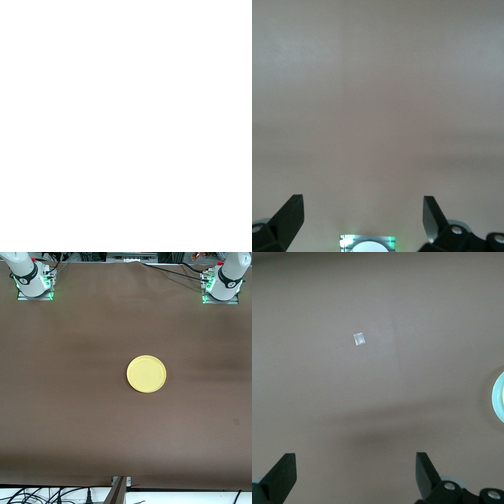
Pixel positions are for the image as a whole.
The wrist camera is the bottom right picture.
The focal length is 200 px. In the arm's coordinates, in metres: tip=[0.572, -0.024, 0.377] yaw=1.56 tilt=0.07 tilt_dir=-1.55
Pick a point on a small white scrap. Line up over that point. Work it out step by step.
Small white scrap: pixel (360, 339)
Going straight down, the gripper lands at: (375, 390)
Gap right in the image ≈ -0.038 m
Gap up in the image ≈ 0.137 m
Image right, in the arm's axes = (cos(yaw), sin(yaw)) = (cos(1.56), sin(1.56)) = (0.011, 1.000)
Image up, in the arm's axes = (-sin(yaw), cos(yaw)) = (-1.000, 0.011)
Move = gap right * image right + gap up * image up = -0.038 * (0.011, 1.000) + 0.137 * (-1.000, 0.011) = (-0.137, -0.036) m
New position = tip + move = (0.572, -0.024) + (-0.137, -0.036) = (0.435, -0.060) m
Distance to move = sqrt((-0.137)^2 + (-0.036)^2) = 0.142 m
Lined up before moving (within 0.02 m)? 0.142 >= 0.02, so no
